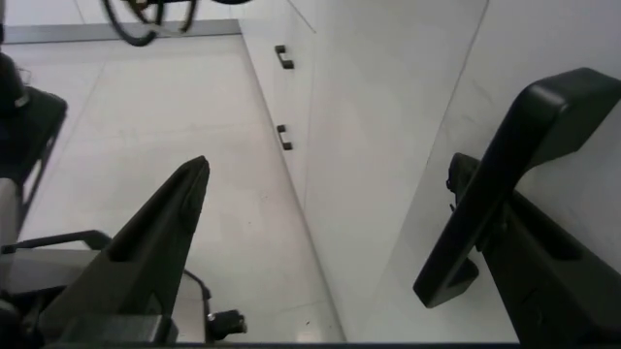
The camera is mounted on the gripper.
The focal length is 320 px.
Range to the surface at (489,121)? (in mm)
Answer: Approximately 189 millimeters.
Which of the surface at (468,18) and the surface at (61,171) is the camera farther from?
Answer: The surface at (61,171).
does the surface at (146,105) sit closer to the lens than the surface at (431,94) does
Yes or no?
Answer: No.
Please determine how far apart the surface at (146,105) and the surface at (431,94) are. (in mm)
Answer: Approximately 1254 millimeters.
Determine whether the surface at (510,77) or the surface at (344,237) is closer to the camera.
Answer: The surface at (510,77).
In three-dimensional space, how far apart are the surface at (344,237) and the surface at (61,171)? (in mm)
Answer: Approximately 987 millimeters.
